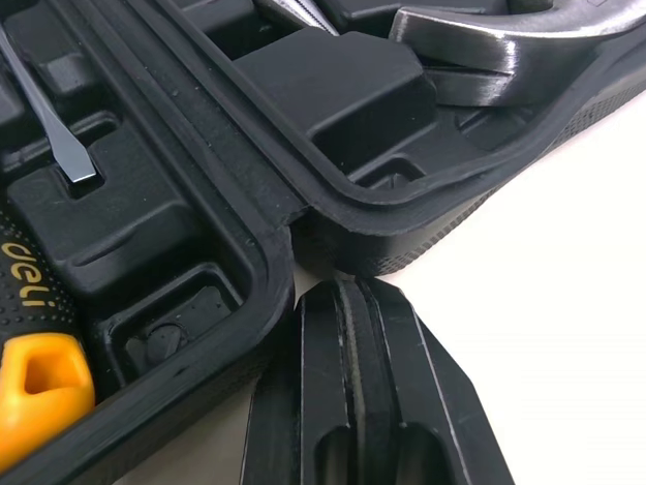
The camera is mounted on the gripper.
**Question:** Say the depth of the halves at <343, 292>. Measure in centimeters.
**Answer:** 8.0 centimeters.

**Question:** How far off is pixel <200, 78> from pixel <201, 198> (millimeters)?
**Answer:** 32 millimeters.

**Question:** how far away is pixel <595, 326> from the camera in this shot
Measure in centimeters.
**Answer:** 9.7 centimeters.

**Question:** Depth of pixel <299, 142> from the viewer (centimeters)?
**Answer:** 8.2 centimeters.

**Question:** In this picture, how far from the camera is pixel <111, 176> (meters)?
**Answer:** 0.094 meters.

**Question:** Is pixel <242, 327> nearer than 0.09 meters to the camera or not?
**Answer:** Yep.

